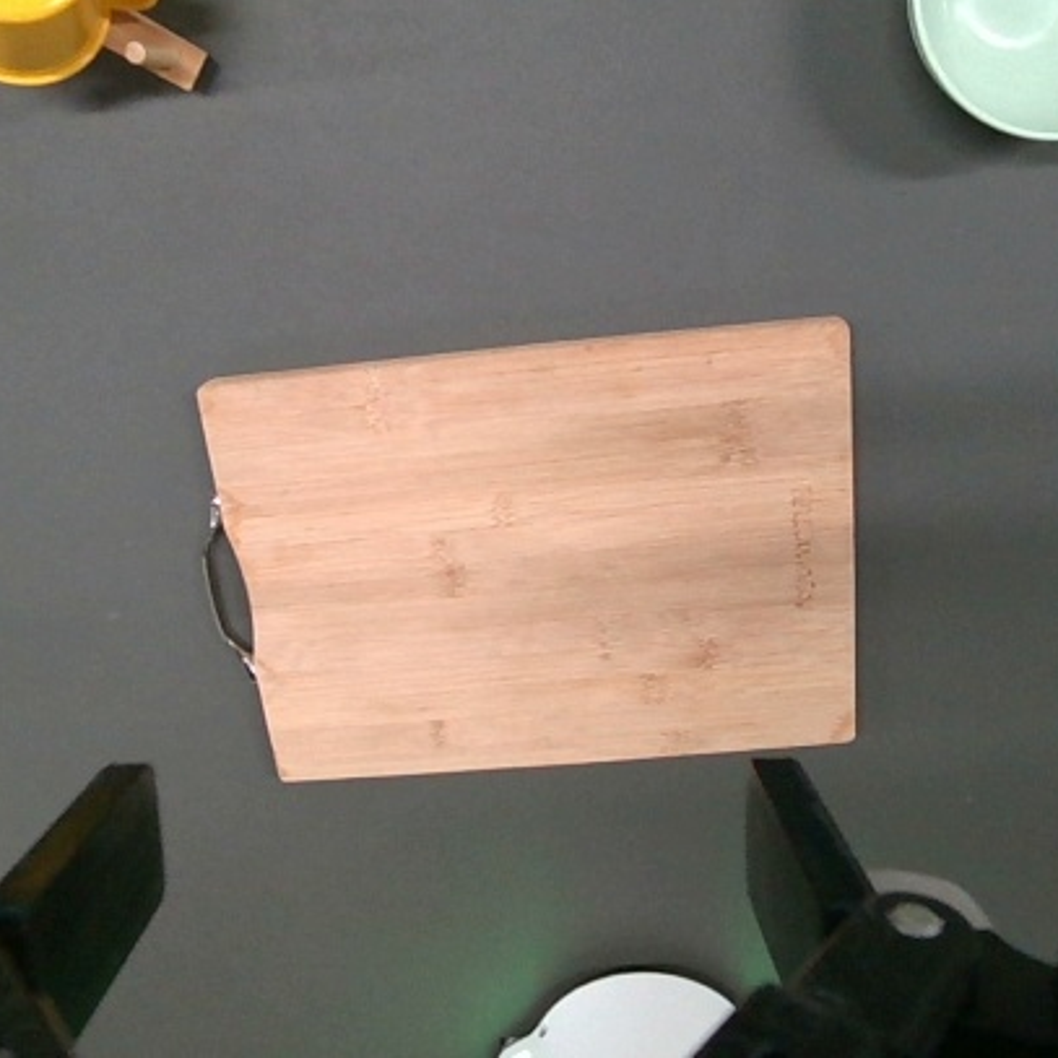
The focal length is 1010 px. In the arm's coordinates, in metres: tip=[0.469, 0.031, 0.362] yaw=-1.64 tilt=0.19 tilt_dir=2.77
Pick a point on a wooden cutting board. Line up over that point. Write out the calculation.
Wooden cutting board: at (554, 552)
Where the gripper would land: (538, 381)
Offset right in the image ≈ 0.007 m
Offset up in the image ≈ -0.093 m
Image right, in the arm's axes = (cos(yaw), sin(yaw)) = (cos(-1.64), sin(-1.64)) = (-0.069, -0.998)
Image up, in the arm's axes = (-sin(yaw), cos(yaw)) = (0.998, -0.069)
Move = offset right * image right + offset up * image up = 0.007 * (-0.069, -0.998) + (-0.093) * (0.998, -0.069) = (-0.093, -0.001) m
Target = tip + move = (0.469, 0.031) + (-0.093, -0.001) = (0.376, 0.030) m
Length of the move = sqrt((-0.093)^2 + (-0.001)^2) = 0.093 m
Already lined up (within 0.02 m)? 0.093 >= 0.02, so no
